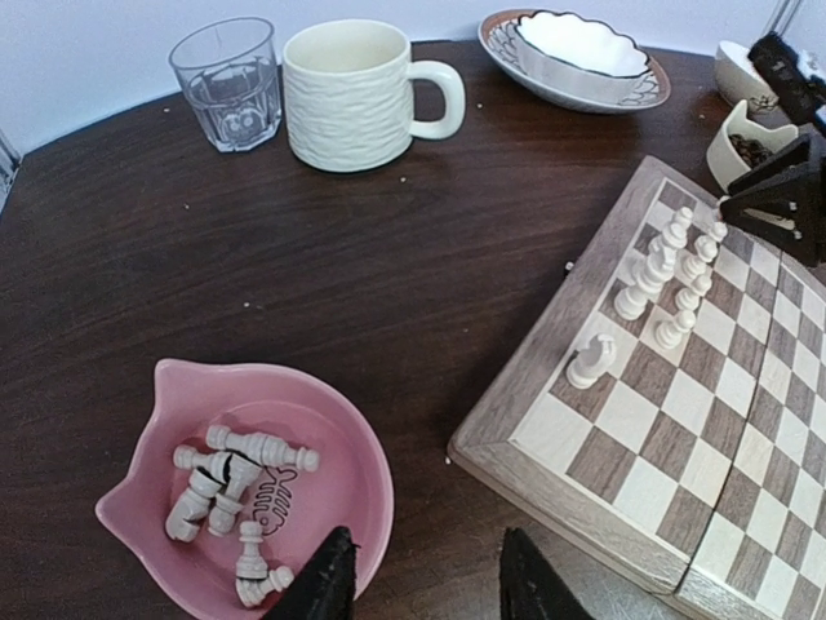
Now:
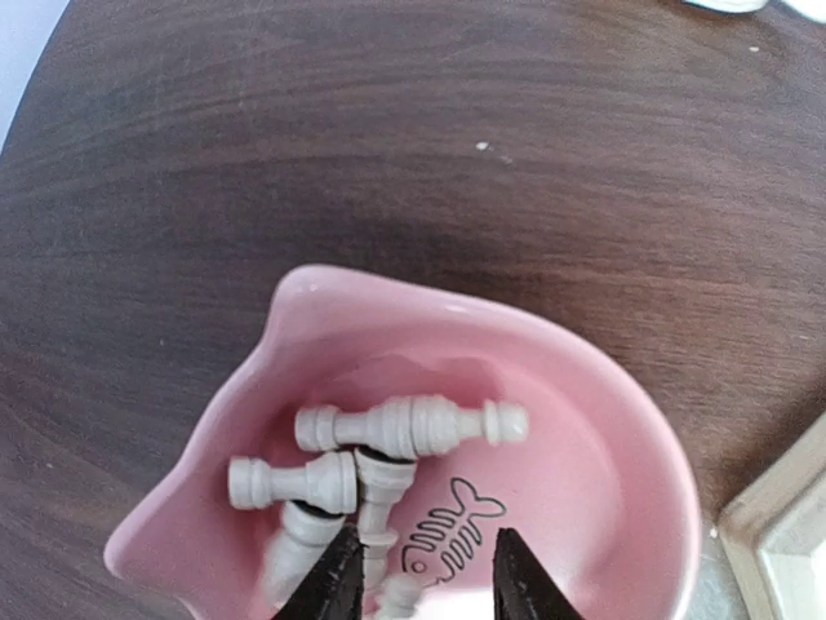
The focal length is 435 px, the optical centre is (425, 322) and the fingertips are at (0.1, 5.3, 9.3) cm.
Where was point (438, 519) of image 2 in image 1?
[265, 490]
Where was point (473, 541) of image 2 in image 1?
[286, 497]
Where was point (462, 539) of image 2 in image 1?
[280, 497]
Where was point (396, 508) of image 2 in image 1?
[245, 491]
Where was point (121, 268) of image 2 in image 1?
[74, 419]
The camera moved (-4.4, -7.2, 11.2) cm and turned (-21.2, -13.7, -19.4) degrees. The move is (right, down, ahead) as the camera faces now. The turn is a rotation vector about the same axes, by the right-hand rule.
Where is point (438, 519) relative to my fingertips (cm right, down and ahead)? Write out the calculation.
Same point in image 1: (265, 490)
Lens distortion: large, but it mostly cancels out here
Corrected for the turn = (265, 490) rotated by (21.2, 13.7, 19.4) degrees = (364, 280)
Parallax in y = 280 - 519 = -239 px
Pixels from centre = 280 - 322 = -42 px
Depth = (focal length · move down - pixels from centre · move ahead) / parallax = (435 · (-7.2) - (-42) · 11.2) / (-239) = (-3132 - (-470.4)) / (-239) = -2661.6 / (-239) = 11.1 cm
Right of the camera ≈ 0.4 cm
Down from the camera ≈ 5.4 cm
Offset = (right, down, depth) - fingertips = (0.4, 5.4, 11.1) - (0.1, 5.3, 9.3) = (0.3, 0.1, 1.8) cm
Would closing now pinch that exact spot? no
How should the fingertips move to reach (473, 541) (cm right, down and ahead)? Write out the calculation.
Same point in image 1: (286, 497)
Lens distortion: large, but it mostly cancels out here
Corrected for the turn = (286, 497) rotated by (21.2, 13.7, 19.4) degrees = (379, 293)
Parallax in y = 293 - 541 = -248 px
Pixels from centre = 293 - 322 = -29 px
Depth = (focal length · move down - pixels from centre · move ahead) / parallax = (435 · (-7.2) - (-29) · 11.2) / (-248) = (-3132 - (-324.8)) / (-248) = -2807.2 / (-248) = 11.3 cm
Right of the camera ≈ 1.4 cm
Down from the camera ≈ 6.2 cm
Offset = (right, down, depth) - fingertips = (1.4, 6.2, 11.3) - (0.1, 5.3, 9.3) = (1.3, 0.9, 2.0) cm
Would closing now pinch that exact spot? maybe
